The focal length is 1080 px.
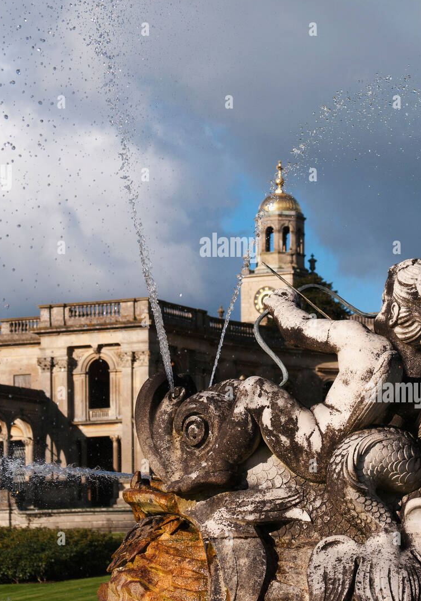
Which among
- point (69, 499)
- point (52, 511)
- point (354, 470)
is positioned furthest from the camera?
point (69, 499)

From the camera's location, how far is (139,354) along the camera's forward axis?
5926 centimetres

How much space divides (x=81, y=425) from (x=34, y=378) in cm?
514

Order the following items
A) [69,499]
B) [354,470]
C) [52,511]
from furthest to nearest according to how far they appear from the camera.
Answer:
[69,499] > [52,511] > [354,470]

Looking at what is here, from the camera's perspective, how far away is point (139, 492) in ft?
21.1

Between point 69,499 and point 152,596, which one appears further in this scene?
point 69,499

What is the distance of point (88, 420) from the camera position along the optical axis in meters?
58.3

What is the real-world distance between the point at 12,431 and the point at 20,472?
8.84 metres

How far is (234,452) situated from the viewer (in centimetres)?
601

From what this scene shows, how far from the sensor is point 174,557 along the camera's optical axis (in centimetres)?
620

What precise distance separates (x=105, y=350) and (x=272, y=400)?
54286 millimetres

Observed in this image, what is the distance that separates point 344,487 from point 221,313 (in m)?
63.2

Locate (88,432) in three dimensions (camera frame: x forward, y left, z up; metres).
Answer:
(58.32, 6.57, -7.13)

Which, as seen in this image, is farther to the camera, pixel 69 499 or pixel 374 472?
pixel 69 499

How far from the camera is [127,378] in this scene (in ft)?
195

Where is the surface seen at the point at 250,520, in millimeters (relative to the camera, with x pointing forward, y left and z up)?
(5903, -220, -1201)

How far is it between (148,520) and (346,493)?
1395mm

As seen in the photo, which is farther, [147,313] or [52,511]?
[147,313]

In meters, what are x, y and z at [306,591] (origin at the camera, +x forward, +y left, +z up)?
(5.79, -0.52, -1.56)

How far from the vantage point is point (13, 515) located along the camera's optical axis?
33885 mm

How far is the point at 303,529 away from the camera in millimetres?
5926

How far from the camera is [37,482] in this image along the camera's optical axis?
5176cm

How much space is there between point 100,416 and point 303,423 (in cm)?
5341
